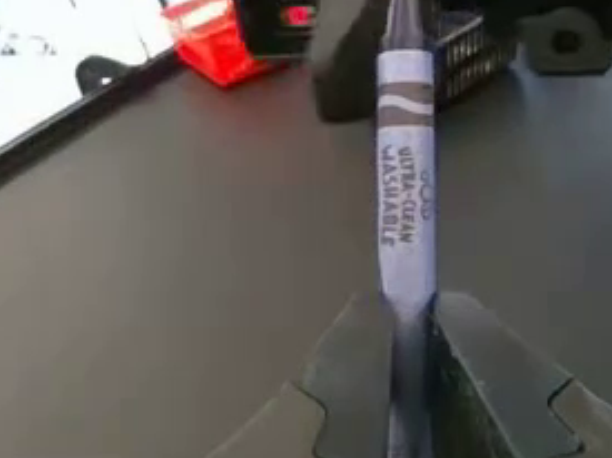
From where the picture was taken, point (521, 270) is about 35.0 cm away.
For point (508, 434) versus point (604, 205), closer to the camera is point (508, 434).
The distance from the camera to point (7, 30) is 432.4 cm.
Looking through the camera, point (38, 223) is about 53.8 cm away.
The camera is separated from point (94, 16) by 429.7 cm.
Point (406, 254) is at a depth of 9.9 cm.
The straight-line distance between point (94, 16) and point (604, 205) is 436.6 cm.
